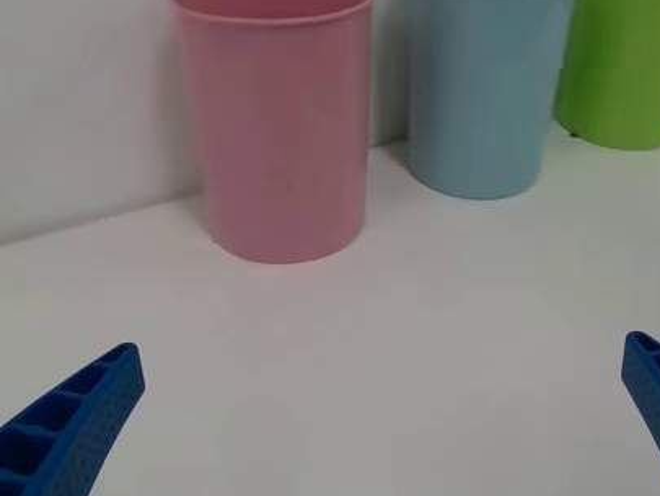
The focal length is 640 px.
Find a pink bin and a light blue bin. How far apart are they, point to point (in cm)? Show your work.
Pink bin: at (277, 87), depth ≈ 48.3 cm
Light blue bin: at (488, 51), depth ≈ 58.4 cm
Difference across the image ≈ 18.0 cm
Depth difference = 58.4 - 48.3 = 10.1 cm
Distance = √(difference across the image² + depth difference²) = √(18.0² + 10.1²) = 20.6 cm
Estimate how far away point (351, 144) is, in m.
0.551
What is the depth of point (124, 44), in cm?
57.0
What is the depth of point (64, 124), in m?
0.577
